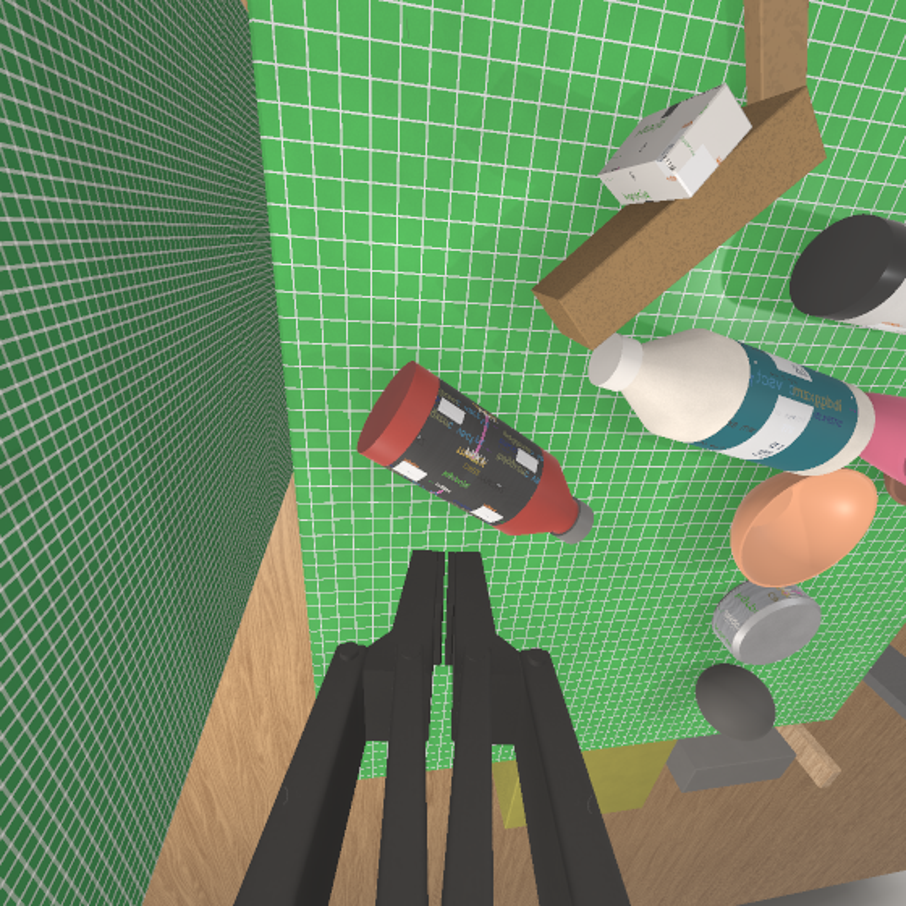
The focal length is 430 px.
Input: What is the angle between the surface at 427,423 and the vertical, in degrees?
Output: ~65°
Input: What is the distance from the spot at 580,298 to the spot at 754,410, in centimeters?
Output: ~11.6 cm
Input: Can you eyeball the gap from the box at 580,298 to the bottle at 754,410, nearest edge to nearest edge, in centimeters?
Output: ~0.7 cm
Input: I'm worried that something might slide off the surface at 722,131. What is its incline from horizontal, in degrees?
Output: ~0°
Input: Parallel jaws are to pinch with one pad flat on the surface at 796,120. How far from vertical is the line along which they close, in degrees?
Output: ~0°
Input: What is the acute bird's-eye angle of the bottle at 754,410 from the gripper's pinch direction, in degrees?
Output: ~17°
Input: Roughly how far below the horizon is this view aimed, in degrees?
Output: ~61°
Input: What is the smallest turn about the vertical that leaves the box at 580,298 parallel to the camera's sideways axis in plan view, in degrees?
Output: ~40°
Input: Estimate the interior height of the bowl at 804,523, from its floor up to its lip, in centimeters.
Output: ~3.8 cm
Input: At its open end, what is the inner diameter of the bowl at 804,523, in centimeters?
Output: ~10.4 cm
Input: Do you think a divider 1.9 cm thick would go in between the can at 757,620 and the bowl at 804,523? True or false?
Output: true
